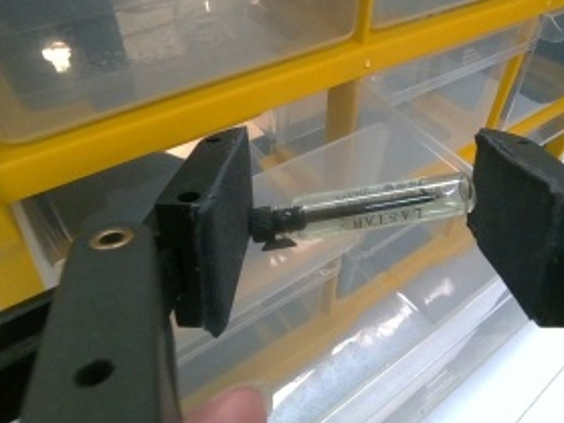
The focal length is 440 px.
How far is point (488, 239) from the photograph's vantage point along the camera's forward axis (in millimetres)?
97

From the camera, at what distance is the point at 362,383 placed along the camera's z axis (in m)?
0.287

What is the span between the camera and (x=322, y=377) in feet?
0.954

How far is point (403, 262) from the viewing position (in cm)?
31.5

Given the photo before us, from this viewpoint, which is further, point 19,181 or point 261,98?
point 261,98

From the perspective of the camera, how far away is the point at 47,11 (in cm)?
10.4

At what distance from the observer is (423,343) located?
304 millimetres

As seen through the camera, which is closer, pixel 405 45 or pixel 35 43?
pixel 35 43

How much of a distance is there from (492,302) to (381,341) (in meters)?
0.096

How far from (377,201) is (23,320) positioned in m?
0.066

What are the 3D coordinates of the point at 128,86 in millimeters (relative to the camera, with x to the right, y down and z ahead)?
(-40, -33, 121)

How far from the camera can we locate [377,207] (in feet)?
0.299

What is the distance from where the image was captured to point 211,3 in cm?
12.1

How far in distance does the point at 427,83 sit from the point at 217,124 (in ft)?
0.332

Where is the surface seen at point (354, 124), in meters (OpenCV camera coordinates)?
(0.030, -0.036, 0.178)

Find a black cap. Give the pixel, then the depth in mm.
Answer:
(273, 223), 92 mm

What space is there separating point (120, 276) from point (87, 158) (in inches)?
2.52

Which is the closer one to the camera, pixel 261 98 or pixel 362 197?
pixel 362 197
